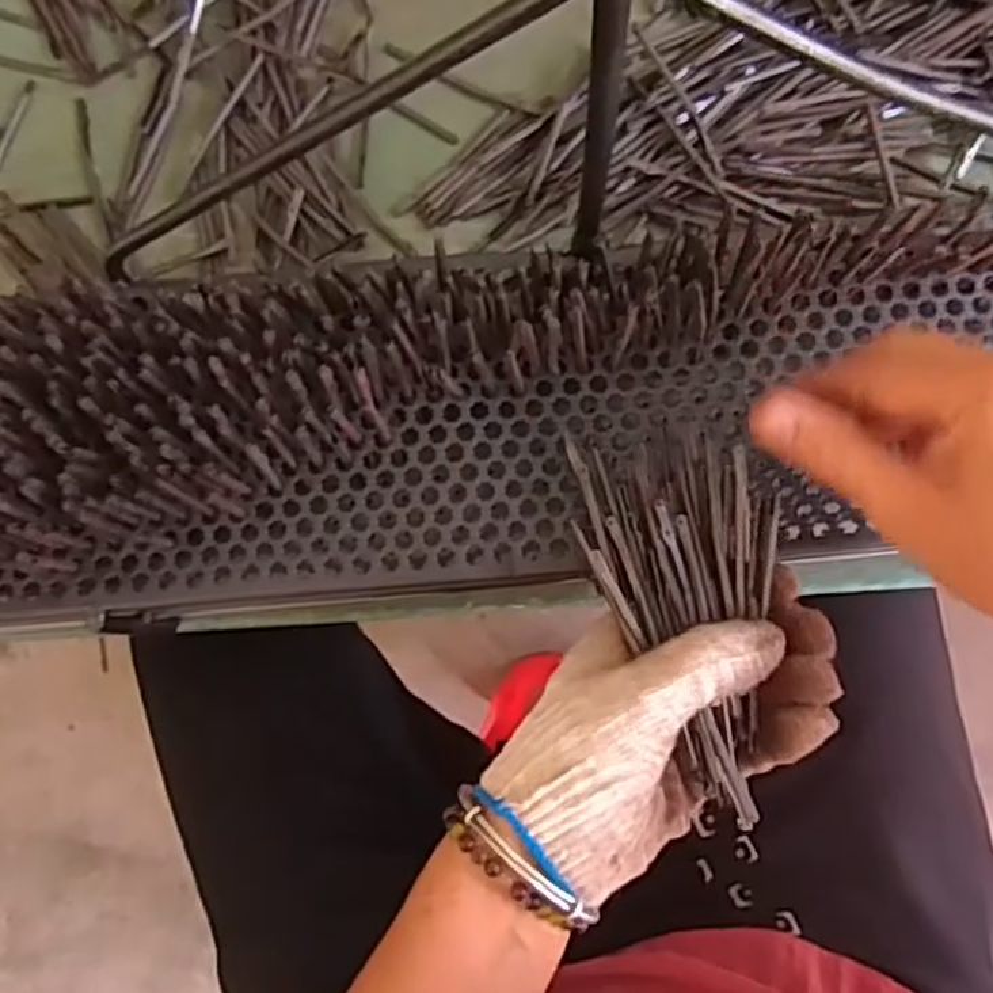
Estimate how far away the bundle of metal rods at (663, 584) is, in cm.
34.3
